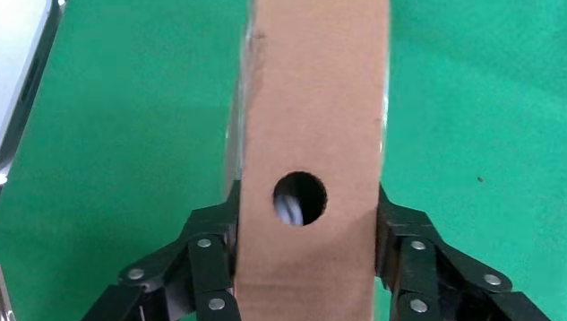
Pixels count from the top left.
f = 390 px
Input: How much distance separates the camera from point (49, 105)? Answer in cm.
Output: roughly 38.0 cm
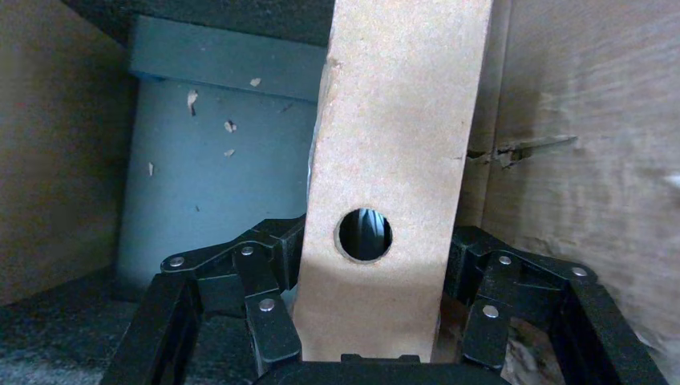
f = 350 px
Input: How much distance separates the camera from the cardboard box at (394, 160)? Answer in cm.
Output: roughly 11.9 cm
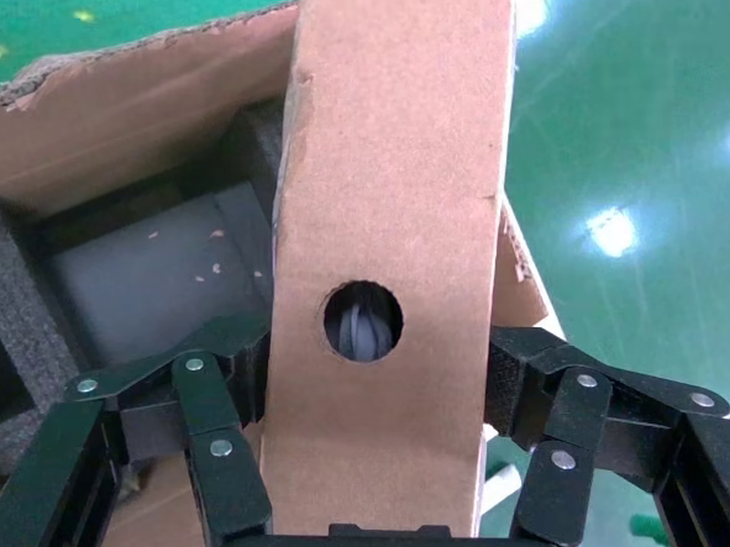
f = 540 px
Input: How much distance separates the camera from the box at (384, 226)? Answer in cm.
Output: roughly 12.2 cm
